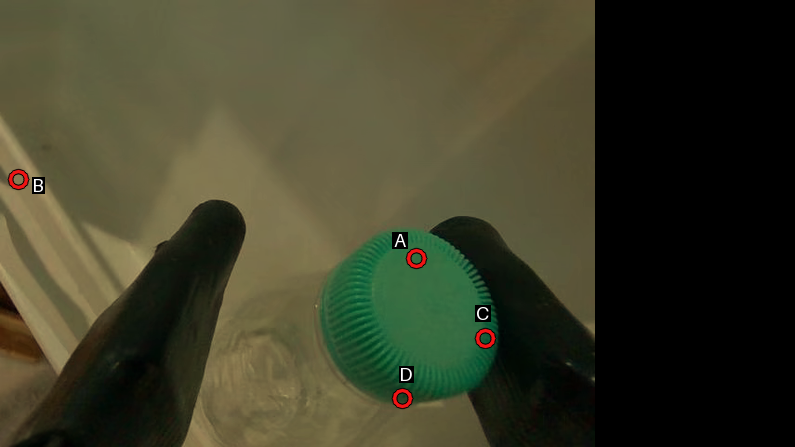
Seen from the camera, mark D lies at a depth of 7 cm.
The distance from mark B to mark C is 26 cm.
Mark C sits 7 cm from the camera.
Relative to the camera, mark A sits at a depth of 7 cm.
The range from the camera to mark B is 22 cm.
